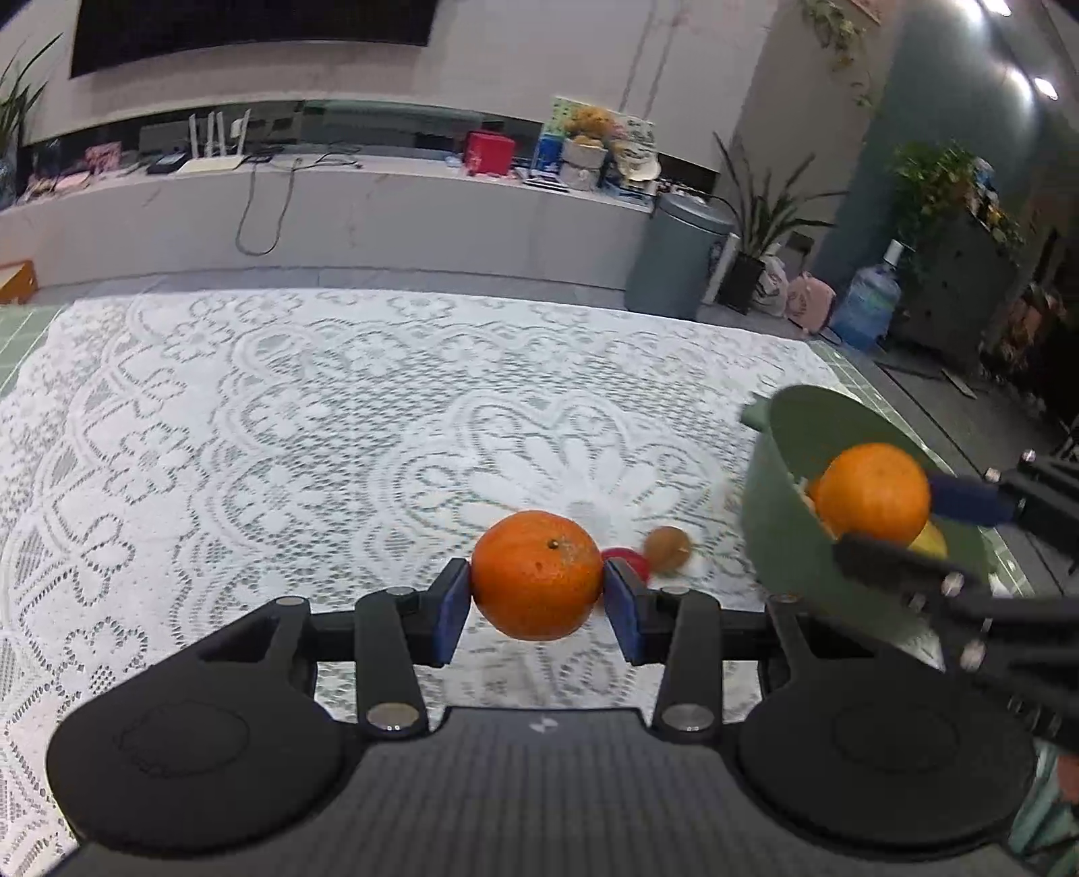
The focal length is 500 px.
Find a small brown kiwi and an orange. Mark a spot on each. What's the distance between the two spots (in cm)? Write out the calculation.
Small brown kiwi: at (668, 546), depth ~ 26.6 cm
Orange: at (537, 567), depth ~ 14.1 cm
Gap in the image plane ~ 7.3 cm
Depth gap = 26.6 - 14.1 = 12.5 cm
Total distance = sqrt(gap in the image plane**2 + depth gap**2) = sqrt(7.3**2 + 12.5**2) = 14.5 cm
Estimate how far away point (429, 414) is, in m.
0.33
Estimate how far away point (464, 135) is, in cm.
144.5
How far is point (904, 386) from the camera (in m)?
1.97
